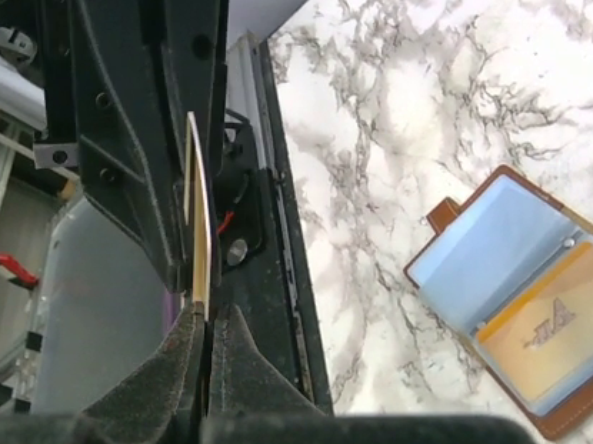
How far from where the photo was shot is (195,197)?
0.568 ft

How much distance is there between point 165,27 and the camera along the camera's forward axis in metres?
0.18

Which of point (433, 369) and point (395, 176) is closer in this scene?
point (433, 369)

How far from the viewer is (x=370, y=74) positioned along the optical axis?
567 millimetres

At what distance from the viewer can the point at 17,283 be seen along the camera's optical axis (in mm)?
994

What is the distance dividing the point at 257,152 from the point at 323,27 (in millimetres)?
167

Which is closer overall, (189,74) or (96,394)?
(189,74)

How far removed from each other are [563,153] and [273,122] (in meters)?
0.35

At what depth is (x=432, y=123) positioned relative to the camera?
1.573 feet

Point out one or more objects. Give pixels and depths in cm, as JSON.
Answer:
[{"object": "tan card", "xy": [579, 314], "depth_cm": 32.2}, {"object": "light blue card", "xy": [493, 253], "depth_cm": 36.6}]

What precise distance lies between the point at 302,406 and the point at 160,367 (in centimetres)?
2.8

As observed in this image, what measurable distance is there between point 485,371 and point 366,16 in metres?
0.41

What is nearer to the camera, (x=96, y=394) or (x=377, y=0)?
(x=377, y=0)

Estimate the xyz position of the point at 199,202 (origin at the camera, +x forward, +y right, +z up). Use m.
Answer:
(0.172, -0.030, 0.006)

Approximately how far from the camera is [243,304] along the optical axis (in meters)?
0.55

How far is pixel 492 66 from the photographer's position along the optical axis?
463 mm

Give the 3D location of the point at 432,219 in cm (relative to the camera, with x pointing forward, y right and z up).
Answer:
(42.0, 9.8, 0.2)

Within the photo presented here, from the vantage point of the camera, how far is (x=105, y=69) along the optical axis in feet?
0.58
